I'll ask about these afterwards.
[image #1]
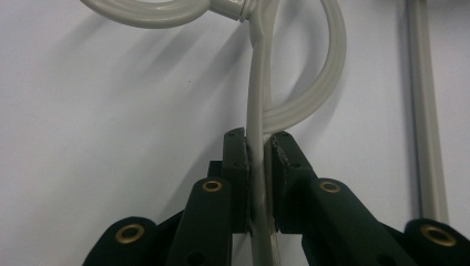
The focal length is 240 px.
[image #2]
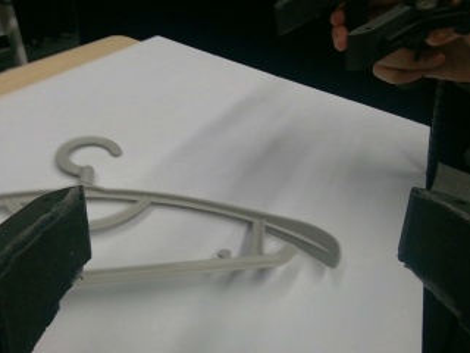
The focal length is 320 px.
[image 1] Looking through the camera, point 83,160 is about twelve centimetres away.
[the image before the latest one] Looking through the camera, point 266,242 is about eight centimetres away.
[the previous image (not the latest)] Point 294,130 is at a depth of twelve centimetres.
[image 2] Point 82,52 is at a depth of fifty-six centimetres.
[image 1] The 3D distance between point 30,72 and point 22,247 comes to ten centimetres.
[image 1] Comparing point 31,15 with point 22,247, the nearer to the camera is point 22,247.
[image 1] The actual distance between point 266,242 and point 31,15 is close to twenty centimetres.
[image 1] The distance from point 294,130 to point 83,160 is eleven centimetres.
